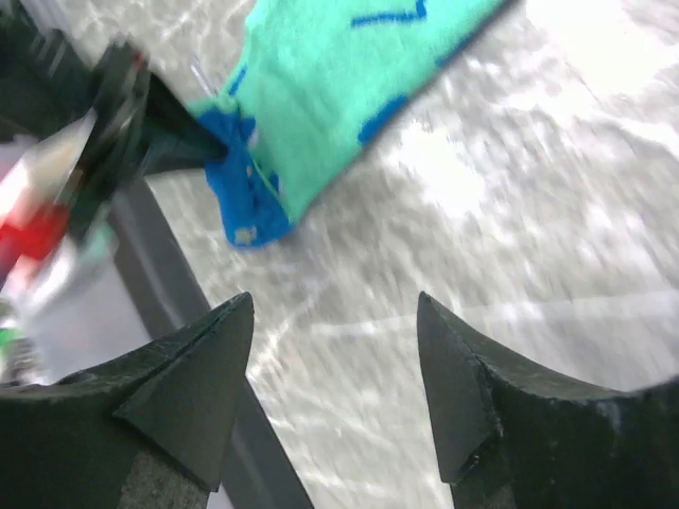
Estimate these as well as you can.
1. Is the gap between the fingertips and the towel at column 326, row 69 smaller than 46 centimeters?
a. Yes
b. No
a.
